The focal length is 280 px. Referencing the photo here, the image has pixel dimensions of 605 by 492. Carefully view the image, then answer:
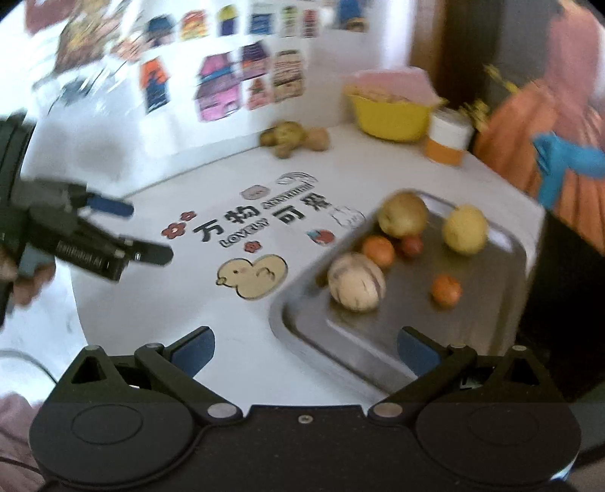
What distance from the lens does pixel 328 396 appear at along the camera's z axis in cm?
19.7

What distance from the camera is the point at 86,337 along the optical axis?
0.210 m

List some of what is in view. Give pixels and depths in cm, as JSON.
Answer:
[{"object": "small red fruit", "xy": [412, 246], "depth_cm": 29.5}, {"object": "metal tray", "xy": [303, 329], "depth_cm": 23.9}, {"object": "yellow bowl", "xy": [390, 114], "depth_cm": 47.4}, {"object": "white-and-orange canister", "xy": [448, 138], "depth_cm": 44.6}, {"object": "brownish-yellow fruit", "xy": [403, 214], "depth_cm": 29.7}, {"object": "pale striped round fruit", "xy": [356, 282], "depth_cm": 23.1}]

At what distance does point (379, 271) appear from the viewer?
0.239 metres

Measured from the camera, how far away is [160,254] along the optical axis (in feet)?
0.691

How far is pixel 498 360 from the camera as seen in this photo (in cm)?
6.8

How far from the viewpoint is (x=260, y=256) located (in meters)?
0.299

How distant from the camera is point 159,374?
0.212 ft

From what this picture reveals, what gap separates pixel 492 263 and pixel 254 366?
0.298 m

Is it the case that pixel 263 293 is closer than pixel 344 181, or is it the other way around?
pixel 263 293

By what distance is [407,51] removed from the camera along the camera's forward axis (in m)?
0.513

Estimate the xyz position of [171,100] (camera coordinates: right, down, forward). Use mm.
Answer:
(-198, -236, 334)

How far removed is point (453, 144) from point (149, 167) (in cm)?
53.4

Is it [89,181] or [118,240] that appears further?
[89,181]

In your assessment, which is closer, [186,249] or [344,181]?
[186,249]

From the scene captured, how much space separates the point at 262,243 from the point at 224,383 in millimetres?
161

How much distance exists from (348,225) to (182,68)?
33.0 centimetres

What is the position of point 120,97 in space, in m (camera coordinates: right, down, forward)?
(-0.255, -0.225, 0.278)
